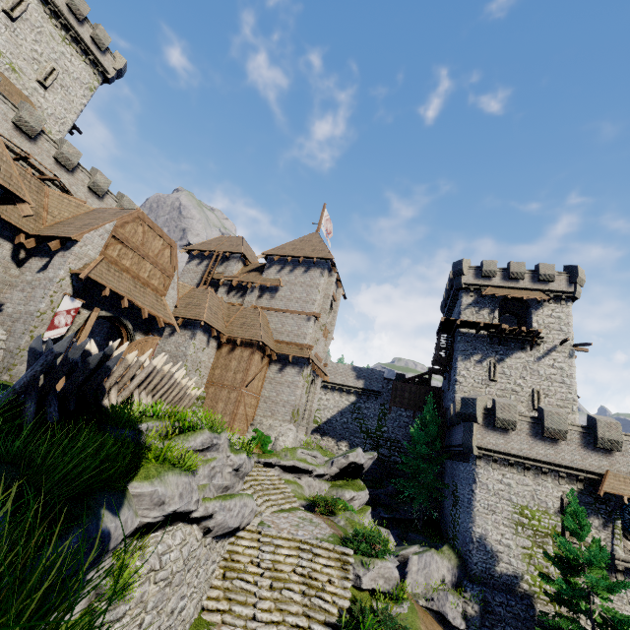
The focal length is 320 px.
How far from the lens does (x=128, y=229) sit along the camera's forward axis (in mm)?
15453

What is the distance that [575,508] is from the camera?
1778 cm

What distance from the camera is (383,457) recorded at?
118ft

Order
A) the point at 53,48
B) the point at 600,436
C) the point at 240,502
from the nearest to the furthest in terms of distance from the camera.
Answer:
the point at 240,502 → the point at 600,436 → the point at 53,48

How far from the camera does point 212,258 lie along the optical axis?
103ft

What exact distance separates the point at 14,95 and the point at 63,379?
93.0ft

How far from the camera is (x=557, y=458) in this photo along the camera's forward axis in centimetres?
2119

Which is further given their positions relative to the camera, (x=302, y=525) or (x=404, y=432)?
(x=404, y=432)

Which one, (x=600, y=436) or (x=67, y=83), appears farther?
(x=67, y=83)

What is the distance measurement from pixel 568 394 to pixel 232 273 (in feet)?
104

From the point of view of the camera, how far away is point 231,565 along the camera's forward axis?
38.0 feet

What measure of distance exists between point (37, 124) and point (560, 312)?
152 ft

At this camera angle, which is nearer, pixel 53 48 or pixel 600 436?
pixel 600 436

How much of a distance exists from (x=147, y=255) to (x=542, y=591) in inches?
1194

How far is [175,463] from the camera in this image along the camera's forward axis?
8.92 metres

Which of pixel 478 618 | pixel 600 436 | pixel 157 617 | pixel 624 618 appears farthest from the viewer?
pixel 600 436

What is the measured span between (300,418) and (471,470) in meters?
12.9

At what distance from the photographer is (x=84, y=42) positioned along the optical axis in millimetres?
30453

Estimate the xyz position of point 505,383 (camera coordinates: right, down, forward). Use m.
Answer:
(17.45, 6.27, 28.86)

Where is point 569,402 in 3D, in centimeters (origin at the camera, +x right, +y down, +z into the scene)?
(2194, 751, 2716)

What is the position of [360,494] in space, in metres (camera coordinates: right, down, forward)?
(3.56, 13.96, 24.48)

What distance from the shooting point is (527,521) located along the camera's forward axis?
811 inches

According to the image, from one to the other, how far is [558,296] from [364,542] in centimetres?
2960
